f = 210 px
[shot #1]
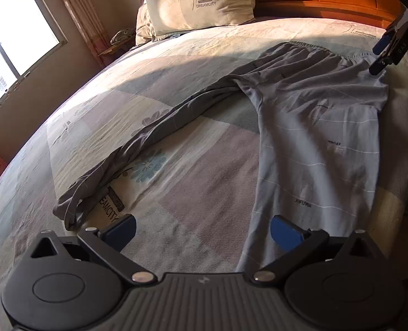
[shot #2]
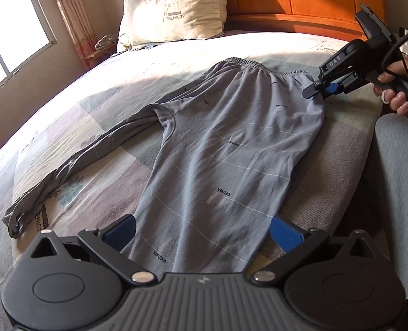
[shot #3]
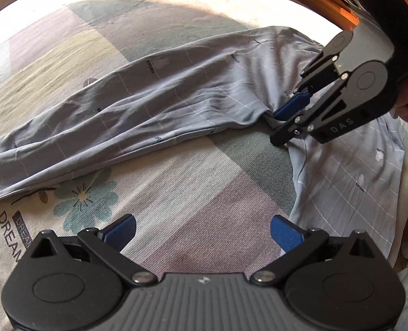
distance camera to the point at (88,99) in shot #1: 81.1 cm
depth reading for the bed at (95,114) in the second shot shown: 53.6 cm
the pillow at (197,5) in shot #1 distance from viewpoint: 75.3 cm
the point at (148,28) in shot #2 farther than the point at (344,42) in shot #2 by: 39.2 cm
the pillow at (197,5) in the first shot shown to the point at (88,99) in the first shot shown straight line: 67.1 cm
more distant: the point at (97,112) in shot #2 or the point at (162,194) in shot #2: the point at (97,112) in shot #2
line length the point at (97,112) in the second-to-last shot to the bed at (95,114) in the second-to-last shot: 0.8 cm
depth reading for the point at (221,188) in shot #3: 19.7 cm
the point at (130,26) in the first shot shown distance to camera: 189.7 cm
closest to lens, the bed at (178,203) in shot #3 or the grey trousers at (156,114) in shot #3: the bed
